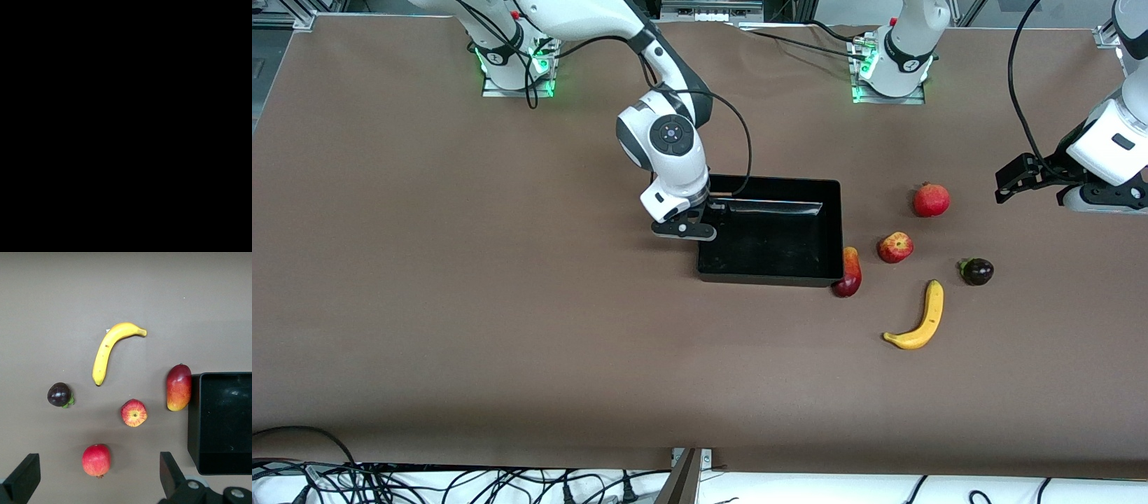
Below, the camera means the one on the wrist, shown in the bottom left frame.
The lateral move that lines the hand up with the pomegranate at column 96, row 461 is 33 mm to the left.
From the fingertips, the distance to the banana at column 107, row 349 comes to 376 mm.
